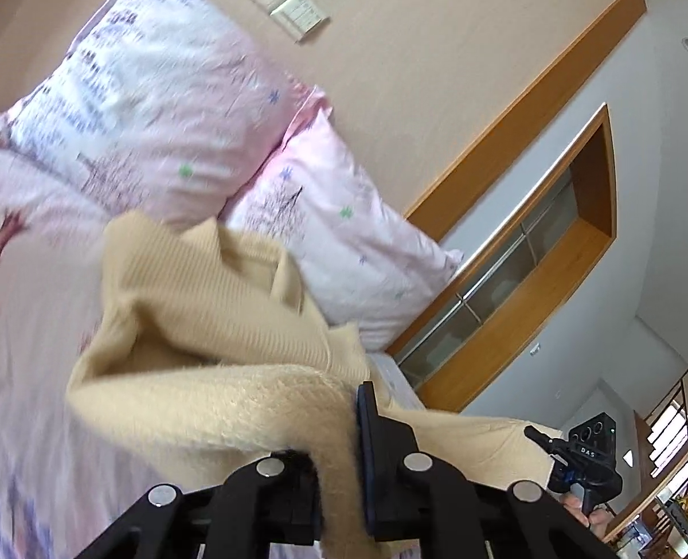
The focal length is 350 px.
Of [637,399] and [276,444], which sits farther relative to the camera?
[637,399]

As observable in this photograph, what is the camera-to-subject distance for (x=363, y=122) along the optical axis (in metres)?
0.725

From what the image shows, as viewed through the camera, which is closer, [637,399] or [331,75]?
[331,75]

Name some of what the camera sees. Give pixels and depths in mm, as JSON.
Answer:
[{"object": "cream waffle-knit cardigan", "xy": [210, 347], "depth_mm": 315}, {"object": "wooden-framed shelf", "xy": [531, 290], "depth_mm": 1865}]

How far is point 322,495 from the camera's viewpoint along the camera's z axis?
7.4 centimetres

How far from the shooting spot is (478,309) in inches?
74.19

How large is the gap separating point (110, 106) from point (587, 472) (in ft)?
2.712

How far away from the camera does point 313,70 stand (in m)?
0.617

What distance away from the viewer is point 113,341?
8.87 inches

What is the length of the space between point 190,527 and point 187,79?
567 millimetres

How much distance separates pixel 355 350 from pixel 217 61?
494 mm

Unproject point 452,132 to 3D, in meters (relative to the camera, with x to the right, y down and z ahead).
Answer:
(0.278, -0.387, 0.836)

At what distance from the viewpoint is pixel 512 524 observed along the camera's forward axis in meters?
0.056

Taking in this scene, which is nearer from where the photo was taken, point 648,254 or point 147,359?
point 147,359

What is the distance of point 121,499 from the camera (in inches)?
6.14

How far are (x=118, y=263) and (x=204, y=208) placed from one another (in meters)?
0.267

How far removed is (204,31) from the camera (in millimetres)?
427

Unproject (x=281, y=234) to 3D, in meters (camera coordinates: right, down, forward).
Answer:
(-0.113, -0.083, 0.630)
